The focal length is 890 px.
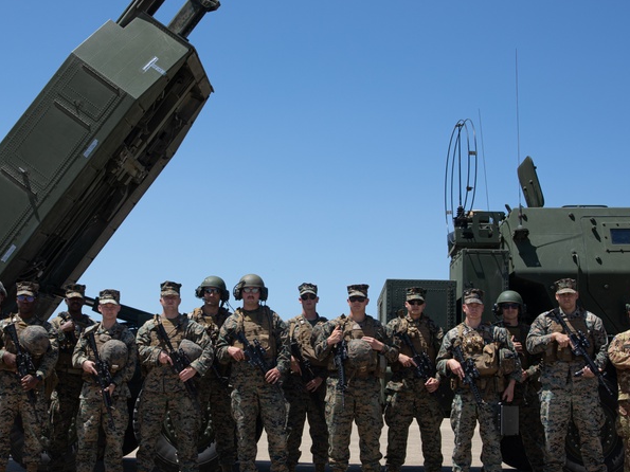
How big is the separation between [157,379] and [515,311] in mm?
3369

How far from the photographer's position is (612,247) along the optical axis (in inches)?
369

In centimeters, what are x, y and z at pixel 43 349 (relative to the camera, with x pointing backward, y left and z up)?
(-768, 236, -99)

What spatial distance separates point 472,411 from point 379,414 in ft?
2.68

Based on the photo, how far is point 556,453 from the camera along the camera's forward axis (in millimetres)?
7842

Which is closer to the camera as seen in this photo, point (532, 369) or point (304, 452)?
point (532, 369)

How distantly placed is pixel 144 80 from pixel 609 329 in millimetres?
5235

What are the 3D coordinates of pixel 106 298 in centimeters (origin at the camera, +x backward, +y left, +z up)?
(-792, 187, -56)

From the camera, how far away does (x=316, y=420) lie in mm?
8281

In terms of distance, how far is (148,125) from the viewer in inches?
361

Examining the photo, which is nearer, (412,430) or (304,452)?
(304,452)

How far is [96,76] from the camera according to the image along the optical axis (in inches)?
334

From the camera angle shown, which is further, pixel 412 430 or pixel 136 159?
pixel 412 430

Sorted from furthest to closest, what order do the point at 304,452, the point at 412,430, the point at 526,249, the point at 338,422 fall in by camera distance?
1. the point at 412,430
2. the point at 304,452
3. the point at 526,249
4. the point at 338,422

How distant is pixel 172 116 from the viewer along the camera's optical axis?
9.50m

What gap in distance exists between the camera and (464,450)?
7.84 metres

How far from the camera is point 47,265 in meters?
9.14

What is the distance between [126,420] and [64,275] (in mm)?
2201

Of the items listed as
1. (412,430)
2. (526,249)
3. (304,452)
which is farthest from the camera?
(412,430)

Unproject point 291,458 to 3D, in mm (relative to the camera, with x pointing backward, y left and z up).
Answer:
(-8279, 218, -2064)

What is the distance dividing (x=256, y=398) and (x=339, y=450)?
845mm

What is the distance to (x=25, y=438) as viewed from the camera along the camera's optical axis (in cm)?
768

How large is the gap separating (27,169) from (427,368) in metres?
4.21
